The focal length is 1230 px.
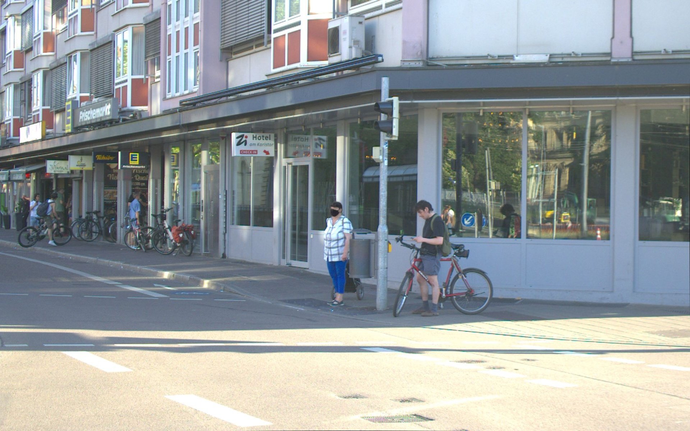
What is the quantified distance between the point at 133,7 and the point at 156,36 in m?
1.87

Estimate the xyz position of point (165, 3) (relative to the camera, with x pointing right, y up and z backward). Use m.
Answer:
(-5.14, 5.97, -35.61)

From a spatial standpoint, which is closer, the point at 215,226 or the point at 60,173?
the point at 215,226

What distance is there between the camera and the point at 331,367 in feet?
38.2

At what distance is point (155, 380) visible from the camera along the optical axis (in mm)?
10464

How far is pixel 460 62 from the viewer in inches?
780

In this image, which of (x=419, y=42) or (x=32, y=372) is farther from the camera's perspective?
(x=419, y=42)

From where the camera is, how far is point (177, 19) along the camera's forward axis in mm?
32331

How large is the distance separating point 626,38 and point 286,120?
958 centimetres

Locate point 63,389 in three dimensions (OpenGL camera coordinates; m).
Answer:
(-2.25, -1.42, -9.90)

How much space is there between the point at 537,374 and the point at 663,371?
4.79 feet

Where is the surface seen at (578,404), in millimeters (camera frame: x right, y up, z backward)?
(1865, -1523, -9760)

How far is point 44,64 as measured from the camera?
4989 centimetres

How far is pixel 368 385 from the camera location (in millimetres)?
10387

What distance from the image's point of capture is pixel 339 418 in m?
8.86

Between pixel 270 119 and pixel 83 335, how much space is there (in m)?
12.3

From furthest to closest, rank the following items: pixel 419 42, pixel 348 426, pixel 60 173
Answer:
1. pixel 60 173
2. pixel 419 42
3. pixel 348 426

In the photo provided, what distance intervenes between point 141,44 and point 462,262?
68.7 ft

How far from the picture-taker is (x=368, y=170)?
23561 mm

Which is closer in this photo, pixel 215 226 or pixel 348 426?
pixel 348 426

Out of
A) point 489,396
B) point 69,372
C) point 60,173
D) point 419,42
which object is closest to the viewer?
point 489,396

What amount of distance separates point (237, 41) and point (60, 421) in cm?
2135

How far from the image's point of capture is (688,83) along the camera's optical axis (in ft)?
59.9
